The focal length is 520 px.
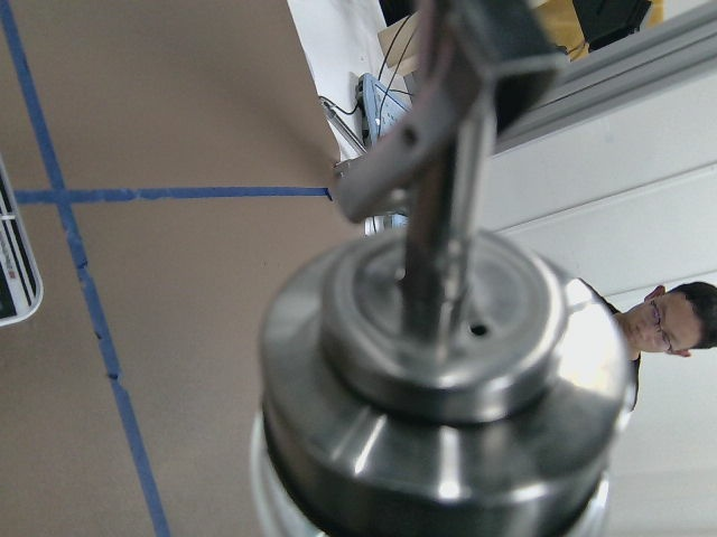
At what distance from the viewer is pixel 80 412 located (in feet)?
1.044

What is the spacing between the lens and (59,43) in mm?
378

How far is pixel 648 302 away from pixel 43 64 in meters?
1.546

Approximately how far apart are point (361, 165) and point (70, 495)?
292 millimetres

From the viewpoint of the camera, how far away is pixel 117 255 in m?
0.371

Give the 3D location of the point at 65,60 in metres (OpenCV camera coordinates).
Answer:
(-0.215, -0.151, 0.378)

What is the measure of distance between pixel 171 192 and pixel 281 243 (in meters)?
0.138

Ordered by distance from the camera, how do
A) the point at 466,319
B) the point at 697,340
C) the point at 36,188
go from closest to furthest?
the point at 466,319 < the point at 36,188 < the point at 697,340

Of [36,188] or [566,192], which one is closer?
[36,188]

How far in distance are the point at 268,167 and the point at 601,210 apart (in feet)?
6.837

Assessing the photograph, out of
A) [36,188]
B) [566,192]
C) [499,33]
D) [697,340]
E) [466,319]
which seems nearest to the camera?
[499,33]

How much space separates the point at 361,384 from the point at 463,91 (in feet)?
0.193

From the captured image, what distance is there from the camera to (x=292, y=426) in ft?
0.341

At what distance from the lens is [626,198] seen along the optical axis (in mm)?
2228

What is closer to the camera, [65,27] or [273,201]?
[65,27]

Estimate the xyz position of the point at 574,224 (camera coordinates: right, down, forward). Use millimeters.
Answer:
(968, -193, 2343)

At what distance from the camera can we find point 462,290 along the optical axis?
110 millimetres

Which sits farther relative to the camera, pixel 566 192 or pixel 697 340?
pixel 566 192

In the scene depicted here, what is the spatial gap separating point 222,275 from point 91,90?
0.578ft

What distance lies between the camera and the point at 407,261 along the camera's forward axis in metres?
0.112

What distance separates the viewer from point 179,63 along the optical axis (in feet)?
1.590

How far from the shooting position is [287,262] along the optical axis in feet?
1.772

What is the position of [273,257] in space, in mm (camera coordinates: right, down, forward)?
(-87, -9, 523)
